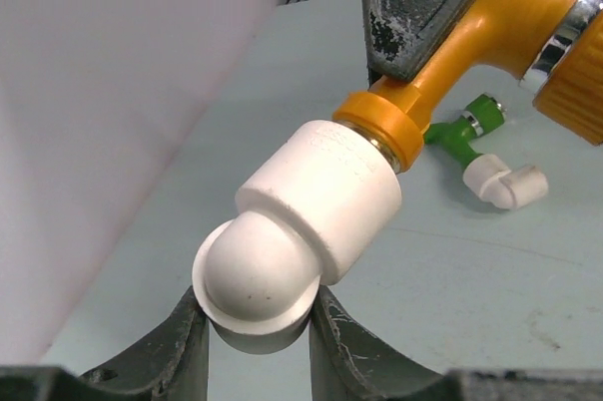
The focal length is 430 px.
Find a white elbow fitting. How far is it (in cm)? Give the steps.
Location: (317, 200)
Opposite edges: (216, 329), (365, 140)
Size in the image = sqrt((365 - 216)^2 + (329 - 140)^2) = 241 px
True size: about 6.1 cm
Depth = focal length * true size / size in the image = 430 * 6.1 / 241 = 10.9 cm
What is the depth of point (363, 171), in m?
0.106
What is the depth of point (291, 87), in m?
0.686
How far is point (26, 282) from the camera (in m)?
0.632
